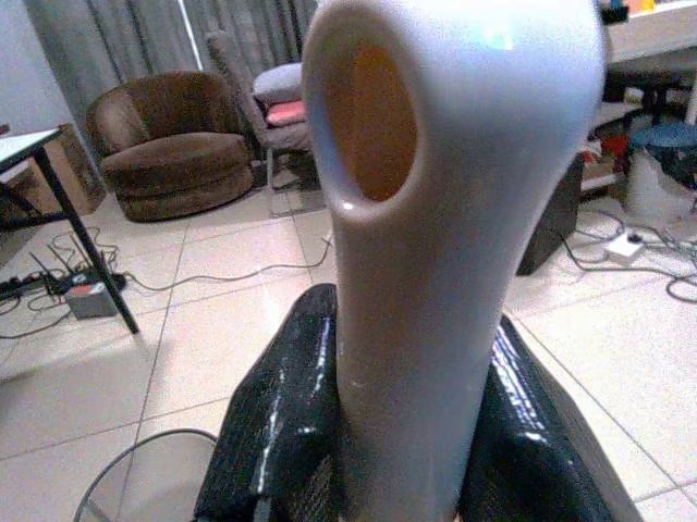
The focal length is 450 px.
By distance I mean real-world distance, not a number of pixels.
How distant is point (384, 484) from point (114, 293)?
1.461 metres

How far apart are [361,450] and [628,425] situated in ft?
3.496

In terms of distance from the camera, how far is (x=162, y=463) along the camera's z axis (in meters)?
0.756

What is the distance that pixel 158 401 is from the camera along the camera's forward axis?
1.143 meters

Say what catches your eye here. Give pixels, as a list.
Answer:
- white broom handle [436,218]

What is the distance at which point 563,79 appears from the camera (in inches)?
2.13

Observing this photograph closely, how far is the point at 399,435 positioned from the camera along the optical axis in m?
0.059

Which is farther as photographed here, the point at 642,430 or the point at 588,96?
the point at 642,430

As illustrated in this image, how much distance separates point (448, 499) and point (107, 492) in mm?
812

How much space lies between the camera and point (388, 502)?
0.066m

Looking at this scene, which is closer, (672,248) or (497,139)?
(497,139)

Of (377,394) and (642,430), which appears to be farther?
(642,430)

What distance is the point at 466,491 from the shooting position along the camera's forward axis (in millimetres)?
67

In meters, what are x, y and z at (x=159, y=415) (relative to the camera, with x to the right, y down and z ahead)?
(-0.485, 0.378, 1.102)

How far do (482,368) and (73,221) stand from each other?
53.90 inches

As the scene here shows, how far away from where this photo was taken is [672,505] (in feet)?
2.594

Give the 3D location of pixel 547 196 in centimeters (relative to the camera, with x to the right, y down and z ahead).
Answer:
(2.9, -1.0, 6.7)

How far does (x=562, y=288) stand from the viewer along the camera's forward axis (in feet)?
4.269
